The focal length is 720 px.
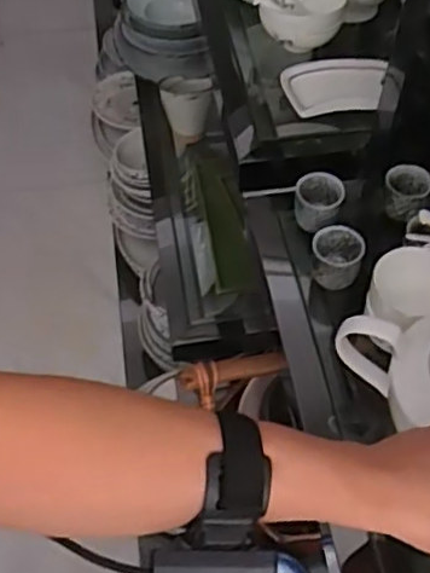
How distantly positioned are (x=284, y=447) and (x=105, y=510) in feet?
0.332

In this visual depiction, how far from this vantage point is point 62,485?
381 millimetres

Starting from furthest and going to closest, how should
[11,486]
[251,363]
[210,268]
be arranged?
[210,268], [251,363], [11,486]

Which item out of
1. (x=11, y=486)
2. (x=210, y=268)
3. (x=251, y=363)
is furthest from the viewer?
(x=210, y=268)

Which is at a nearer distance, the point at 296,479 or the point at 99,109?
the point at 296,479

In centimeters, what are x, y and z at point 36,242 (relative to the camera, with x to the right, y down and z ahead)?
(-48.3, -12.3, 201.9)

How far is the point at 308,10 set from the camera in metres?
0.887

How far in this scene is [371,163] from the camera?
81.7 centimetres

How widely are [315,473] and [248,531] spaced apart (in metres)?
0.051

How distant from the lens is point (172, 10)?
4.762 feet

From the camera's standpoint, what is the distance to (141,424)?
39.3cm

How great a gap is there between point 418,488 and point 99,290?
1532 mm

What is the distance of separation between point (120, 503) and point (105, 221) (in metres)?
1.675

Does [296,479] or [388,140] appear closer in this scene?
[296,479]

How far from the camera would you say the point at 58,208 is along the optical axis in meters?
2.116

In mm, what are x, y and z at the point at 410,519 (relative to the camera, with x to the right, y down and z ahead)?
(112, 132, 413)

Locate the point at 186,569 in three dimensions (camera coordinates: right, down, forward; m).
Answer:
(-0.014, 0.152, 0.401)

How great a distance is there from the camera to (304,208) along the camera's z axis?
2.324 feet

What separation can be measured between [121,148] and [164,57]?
0.437 metres

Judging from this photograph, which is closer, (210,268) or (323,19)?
(323,19)

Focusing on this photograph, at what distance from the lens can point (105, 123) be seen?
197.0 cm

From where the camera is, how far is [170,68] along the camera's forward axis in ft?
4.500

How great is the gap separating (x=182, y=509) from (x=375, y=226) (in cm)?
46.3
